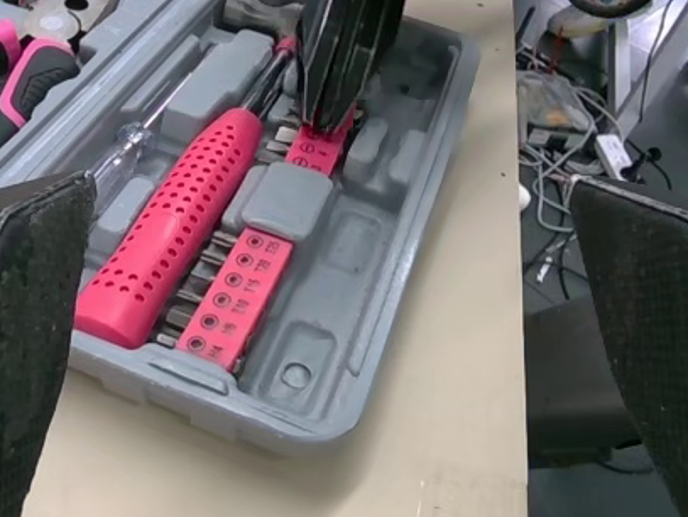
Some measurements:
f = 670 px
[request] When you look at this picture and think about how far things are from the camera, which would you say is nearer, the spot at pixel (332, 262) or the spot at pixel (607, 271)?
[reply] The nearer one is the spot at pixel (607, 271).
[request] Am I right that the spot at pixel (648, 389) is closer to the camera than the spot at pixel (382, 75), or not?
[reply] Yes
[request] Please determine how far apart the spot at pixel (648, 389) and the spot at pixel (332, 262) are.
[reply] The distance is about 136 millimetres.
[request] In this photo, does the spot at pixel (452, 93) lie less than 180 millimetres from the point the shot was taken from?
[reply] No
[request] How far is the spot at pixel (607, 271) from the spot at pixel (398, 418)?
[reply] Straight line: 110 millimetres.
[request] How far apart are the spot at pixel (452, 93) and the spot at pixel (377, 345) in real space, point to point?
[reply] Straight line: 130 millimetres.
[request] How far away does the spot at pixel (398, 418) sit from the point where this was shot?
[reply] Maybe 191 millimetres.
